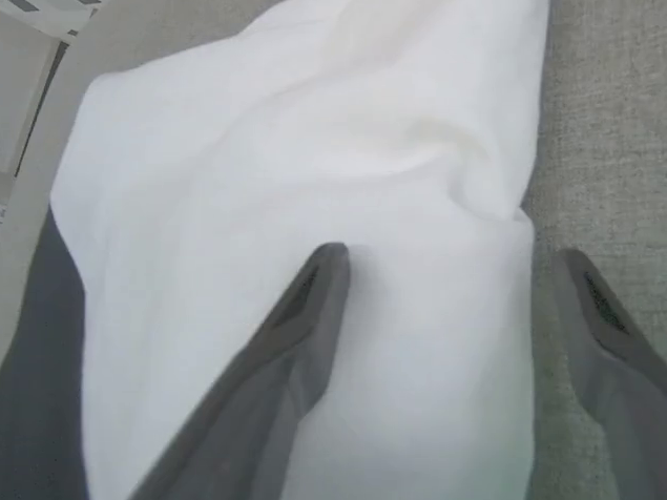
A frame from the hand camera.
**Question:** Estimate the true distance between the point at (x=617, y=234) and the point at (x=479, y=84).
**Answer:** About 1.8 inches, straight-line.

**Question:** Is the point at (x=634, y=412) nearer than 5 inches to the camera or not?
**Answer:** Yes

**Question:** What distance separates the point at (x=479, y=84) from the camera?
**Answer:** Its depth is about 4.4 inches.

